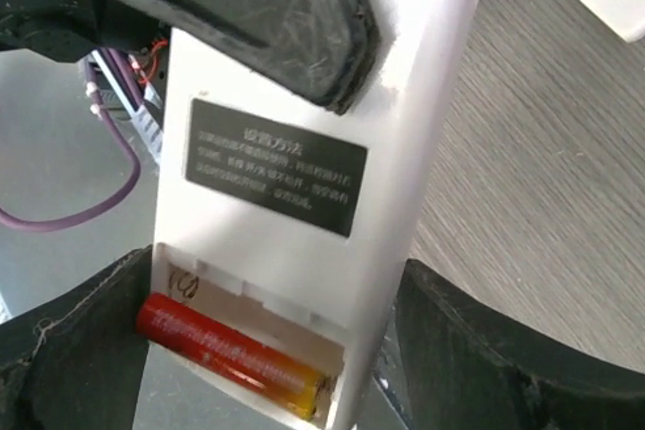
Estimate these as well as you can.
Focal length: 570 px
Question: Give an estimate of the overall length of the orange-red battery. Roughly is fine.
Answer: 4 centimetres

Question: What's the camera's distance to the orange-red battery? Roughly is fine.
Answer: 12 centimetres

